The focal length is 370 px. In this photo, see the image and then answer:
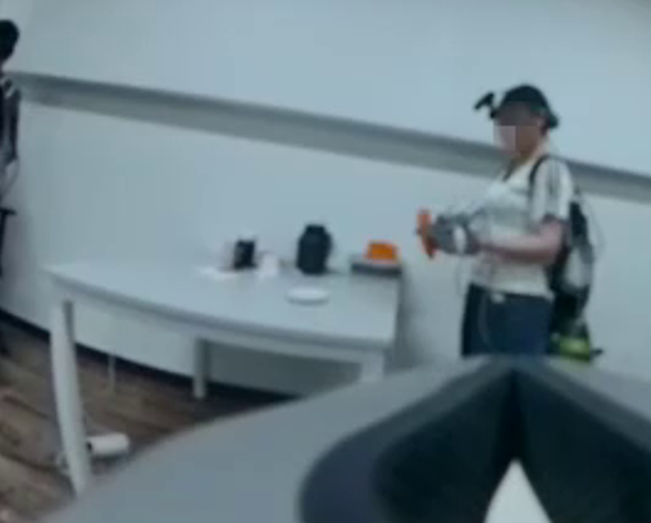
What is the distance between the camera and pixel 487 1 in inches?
61.83

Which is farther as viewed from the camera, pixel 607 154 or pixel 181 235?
pixel 181 235

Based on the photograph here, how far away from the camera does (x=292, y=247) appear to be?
2037 mm

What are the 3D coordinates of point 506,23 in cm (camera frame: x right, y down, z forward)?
(86.6, -128.4, 156.4)

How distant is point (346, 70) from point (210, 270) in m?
1.11

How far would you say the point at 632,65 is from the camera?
1425mm

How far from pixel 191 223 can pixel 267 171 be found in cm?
49.2

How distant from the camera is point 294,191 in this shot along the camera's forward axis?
2.00 meters

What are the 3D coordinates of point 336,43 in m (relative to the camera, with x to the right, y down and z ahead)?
(-0.021, -1.086, 1.770)

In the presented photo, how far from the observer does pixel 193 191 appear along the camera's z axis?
2103 millimetres

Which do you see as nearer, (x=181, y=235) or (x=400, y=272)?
(x=400, y=272)

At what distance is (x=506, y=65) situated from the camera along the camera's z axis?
160.0 centimetres

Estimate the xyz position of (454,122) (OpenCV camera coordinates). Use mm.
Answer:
(604, -693, 1702)

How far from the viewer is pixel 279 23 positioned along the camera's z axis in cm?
181.7

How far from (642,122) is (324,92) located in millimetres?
1827

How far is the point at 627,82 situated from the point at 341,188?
5.820ft

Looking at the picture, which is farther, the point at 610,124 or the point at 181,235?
the point at 181,235

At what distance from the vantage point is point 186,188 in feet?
6.92

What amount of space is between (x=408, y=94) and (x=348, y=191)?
1.893 ft

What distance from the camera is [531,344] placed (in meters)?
1.09

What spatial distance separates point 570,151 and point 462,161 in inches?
23.96
